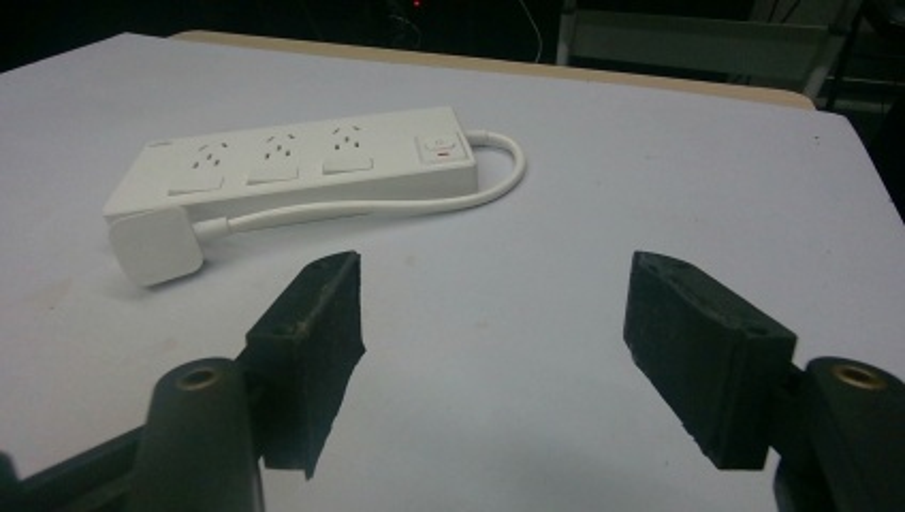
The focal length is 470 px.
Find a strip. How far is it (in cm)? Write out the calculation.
Position in the image: (297, 161)
Opposite edges: (109, 226), (460, 125)
Span in the image = √((460 - 109)² + (226 - 125)²) = 365 px
Real span ≈ 20.6 cm
Depth = focal length × real span / span in the image = 470 × 20.6 / 365 = 26.5 cm
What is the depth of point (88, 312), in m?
0.231
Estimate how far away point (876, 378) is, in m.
0.063
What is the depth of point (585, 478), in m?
0.160
